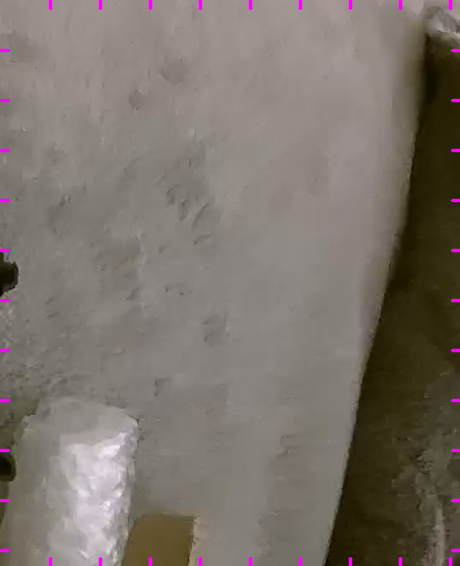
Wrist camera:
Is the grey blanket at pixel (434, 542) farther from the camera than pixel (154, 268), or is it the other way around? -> The grey blanket at pixel (434, 542) is farther.
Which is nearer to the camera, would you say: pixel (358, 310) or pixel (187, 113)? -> Pixel (187, 113) is in front.
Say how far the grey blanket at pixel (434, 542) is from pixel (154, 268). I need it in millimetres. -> 232 mm
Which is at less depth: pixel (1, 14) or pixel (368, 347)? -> It's pixel (1, 14).
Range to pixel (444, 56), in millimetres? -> Approximately 364 mm.
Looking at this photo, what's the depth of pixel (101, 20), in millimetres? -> I'd say 148 mm.
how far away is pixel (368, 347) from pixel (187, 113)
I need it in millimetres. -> roughly 175 mm
